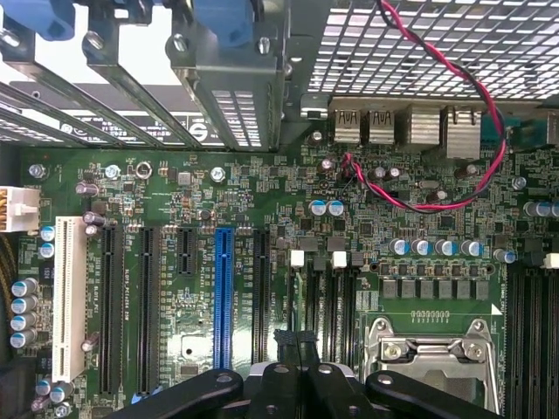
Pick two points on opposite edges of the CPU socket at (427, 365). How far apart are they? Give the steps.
Real size ~ 7.1 cm
Endpoints: (368, 365), (495, 366)
Size in the image = sqrt((495 - 368)**2 + (366 - 365)**2) = 127 px
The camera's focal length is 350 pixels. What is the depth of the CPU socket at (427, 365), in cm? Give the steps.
Depth = focal length * real size / size in the image = 350 * 7.1 / 127 = 19.6 cm
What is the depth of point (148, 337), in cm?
18.6
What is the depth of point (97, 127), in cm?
14.9
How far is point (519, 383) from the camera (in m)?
0.193
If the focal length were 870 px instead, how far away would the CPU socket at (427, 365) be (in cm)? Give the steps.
Depth = focal length * real size / size in the image = 870 * 7.1 / 127 = 48.6 cm
